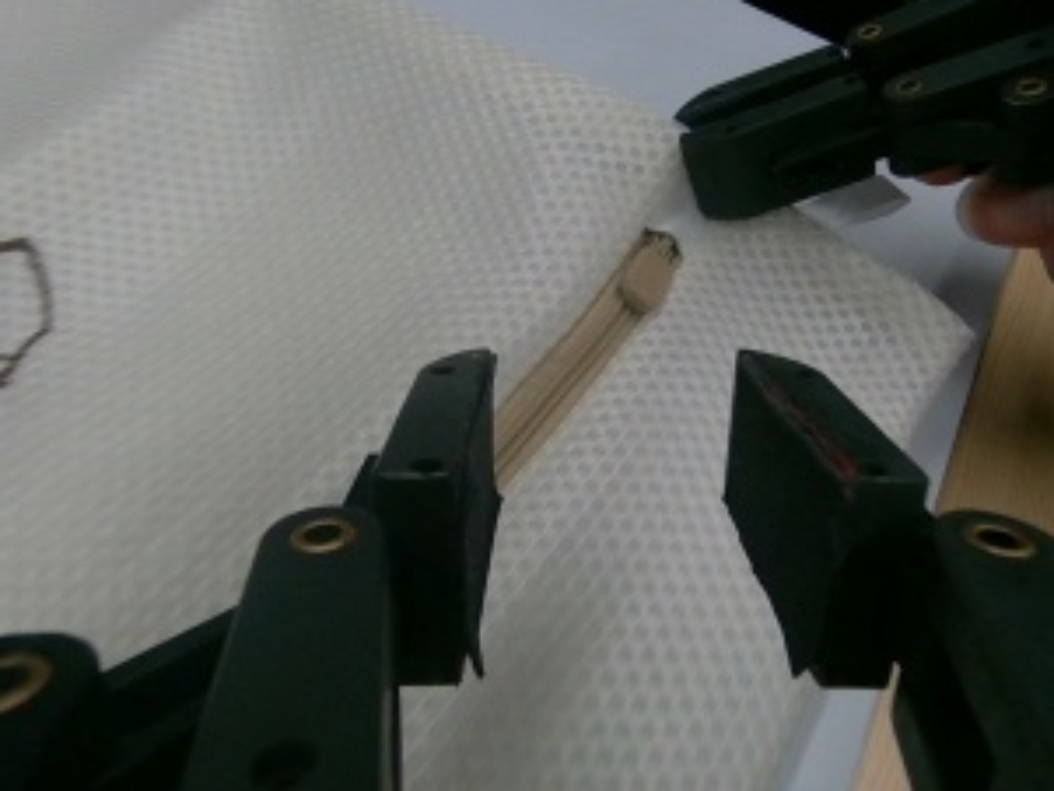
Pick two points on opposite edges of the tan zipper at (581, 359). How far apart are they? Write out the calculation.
Real span ≈ 1.3 cm
Edge pixels: (557, 339), (600, 375)
Span in the image = √((600 - 557)² + (375 - 339)²) = 56 px
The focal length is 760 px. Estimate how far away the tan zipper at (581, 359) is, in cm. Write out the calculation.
Depth = focal length · real span / span in the image = 760 · 1.3 / 56 = 17.6 cm
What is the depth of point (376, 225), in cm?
19.9
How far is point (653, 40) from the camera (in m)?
0.31
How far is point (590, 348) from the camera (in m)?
0.18
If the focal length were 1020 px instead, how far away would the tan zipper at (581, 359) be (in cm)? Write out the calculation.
Depth = focal length · real span / span in the image = 1020 · 1.3 / 56 = 23.7 cm
